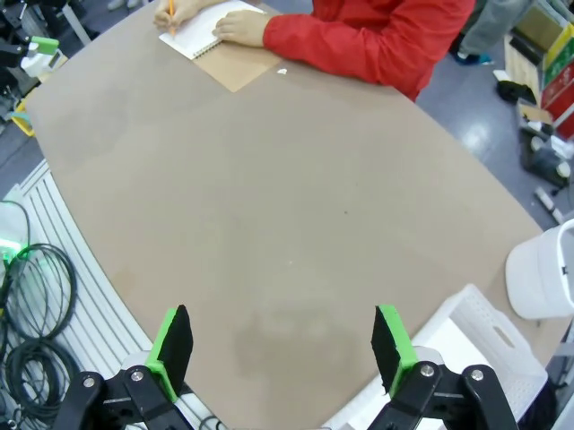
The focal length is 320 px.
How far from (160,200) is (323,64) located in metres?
0.37

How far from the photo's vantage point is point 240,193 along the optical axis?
0.50 metres

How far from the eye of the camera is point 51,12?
1.80 metres

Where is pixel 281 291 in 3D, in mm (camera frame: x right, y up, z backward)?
(-9, -96, -450)

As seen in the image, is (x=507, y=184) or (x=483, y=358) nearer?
(x=483, y=358)

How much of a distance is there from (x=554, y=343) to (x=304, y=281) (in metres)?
0.47

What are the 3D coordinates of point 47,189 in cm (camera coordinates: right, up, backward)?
(-61.9, 8.7, -67.3)

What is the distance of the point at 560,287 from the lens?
31.0 cm

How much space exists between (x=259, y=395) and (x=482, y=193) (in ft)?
1.58

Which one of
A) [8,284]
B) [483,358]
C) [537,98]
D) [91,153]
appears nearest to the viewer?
[483,358]

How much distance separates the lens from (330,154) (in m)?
0.51

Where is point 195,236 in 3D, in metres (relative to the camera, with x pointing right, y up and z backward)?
(-0.139, -0.021, -0.477)

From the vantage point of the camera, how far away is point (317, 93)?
1.813 feet

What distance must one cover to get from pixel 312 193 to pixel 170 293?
0.26 meters

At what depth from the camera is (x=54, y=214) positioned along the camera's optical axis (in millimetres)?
650

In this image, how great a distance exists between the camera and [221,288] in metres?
0.45

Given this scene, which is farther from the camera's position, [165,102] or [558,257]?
[165,102]

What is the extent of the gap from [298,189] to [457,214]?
0.864 feet

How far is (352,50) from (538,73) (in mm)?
2340

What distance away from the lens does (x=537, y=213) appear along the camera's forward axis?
1412 mm

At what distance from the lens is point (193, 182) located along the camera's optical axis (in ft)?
1.65

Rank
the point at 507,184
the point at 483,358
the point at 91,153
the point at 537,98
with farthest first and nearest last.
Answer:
the point at 537,98 → the point at 507,184 → the point at 91,153 → the point at 483,358
